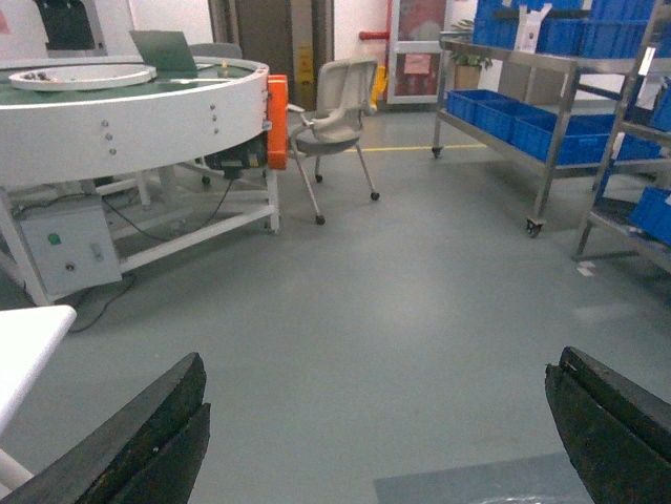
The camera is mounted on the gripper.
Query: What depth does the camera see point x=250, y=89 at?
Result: 1.77 meters
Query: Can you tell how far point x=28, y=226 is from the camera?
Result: 1.44 meters
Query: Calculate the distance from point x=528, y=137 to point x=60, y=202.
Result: 2.25 meters
